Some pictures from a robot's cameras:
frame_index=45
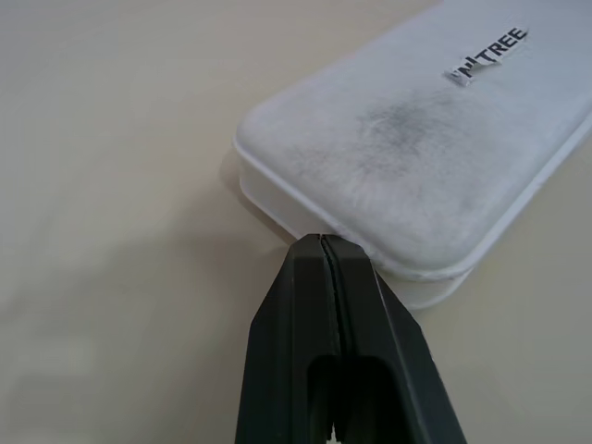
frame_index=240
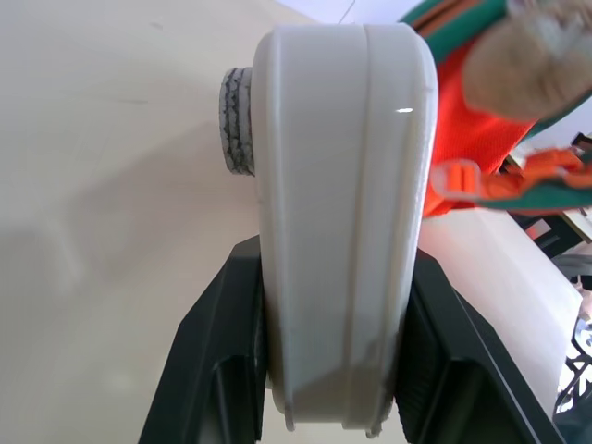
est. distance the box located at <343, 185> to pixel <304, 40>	3 cm
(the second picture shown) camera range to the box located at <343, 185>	6 cm
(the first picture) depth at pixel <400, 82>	12 cm
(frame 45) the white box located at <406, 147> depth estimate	11 cm
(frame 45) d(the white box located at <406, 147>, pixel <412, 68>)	4 cm
